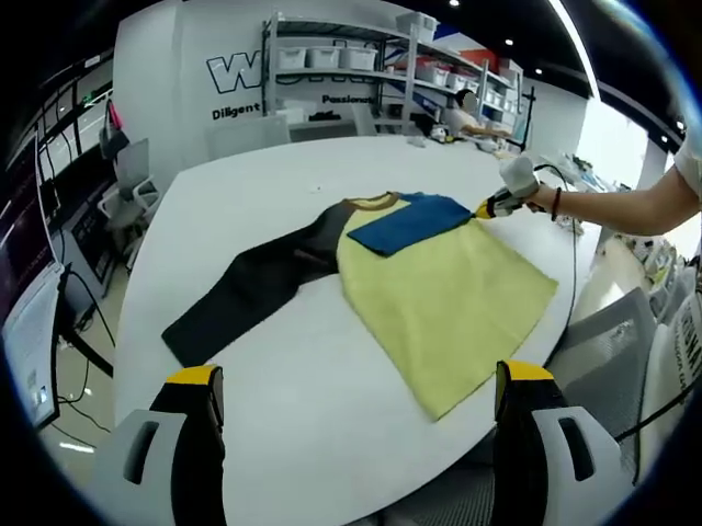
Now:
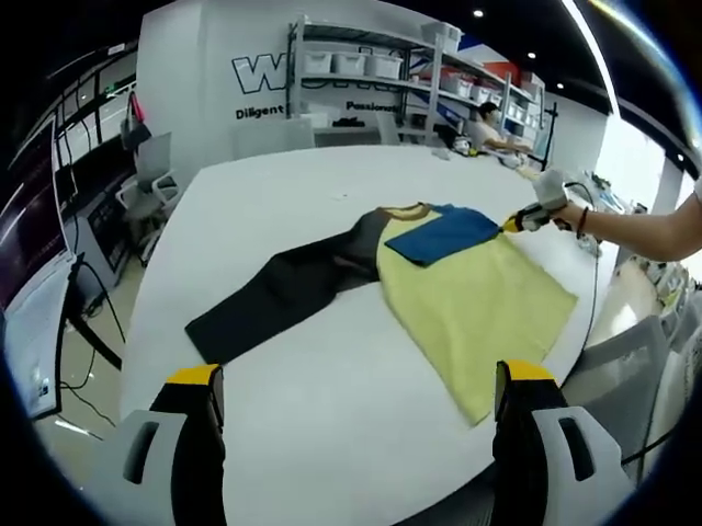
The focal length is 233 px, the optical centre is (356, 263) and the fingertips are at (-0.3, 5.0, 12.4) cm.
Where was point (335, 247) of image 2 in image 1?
[296, 241]
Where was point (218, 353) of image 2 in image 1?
[194, 357]
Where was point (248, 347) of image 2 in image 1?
[219, 349]
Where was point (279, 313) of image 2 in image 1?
[244, 313]
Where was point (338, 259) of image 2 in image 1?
[298, 252]
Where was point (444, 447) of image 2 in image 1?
[408, 443]
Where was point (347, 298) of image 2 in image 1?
[307, 292]
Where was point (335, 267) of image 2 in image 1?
[295, 262]
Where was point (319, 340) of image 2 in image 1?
[281, 336]
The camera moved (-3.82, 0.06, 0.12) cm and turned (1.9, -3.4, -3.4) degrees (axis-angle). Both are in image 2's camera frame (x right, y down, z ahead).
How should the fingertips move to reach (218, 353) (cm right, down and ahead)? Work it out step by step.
Same point in image 1: (194, 357)
Lens distortion: too large to triangulate
Depth ≈ 22.9 cm
Right of the camera ≈ -16.5 cm
Down from the camera ≈ 10.9 cm
Offset = (right, down, depth) − fingertips = (-16.5, 10.9, 22.9) − (-0.3, 5.0, 12.4) = (-16.2, 5.9, 10.5) cm
Between the fingers? no
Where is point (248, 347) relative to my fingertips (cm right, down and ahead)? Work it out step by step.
Same point in image 1: (219, 349)
Lens distortion: too large to triangulate
Depth ≈ 24.3 cm
Right of the camera ≈ -12.8 cm
Down from the camera ≈ 10.1 cm
Offset = (right, down, depth) − fingertips = (-12.8, 10.1, 24.3) − (-0.3, 5.0, 12.4) = (-12.5, 5.1, 11.9) cm
Between the fingers? no
